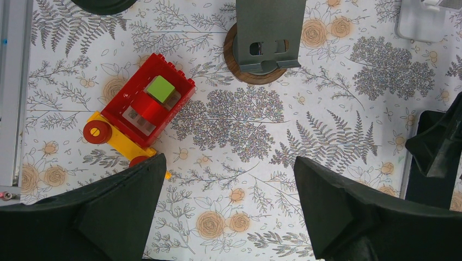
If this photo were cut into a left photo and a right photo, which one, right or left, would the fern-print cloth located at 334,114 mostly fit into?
right
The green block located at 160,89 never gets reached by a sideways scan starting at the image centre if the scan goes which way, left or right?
right
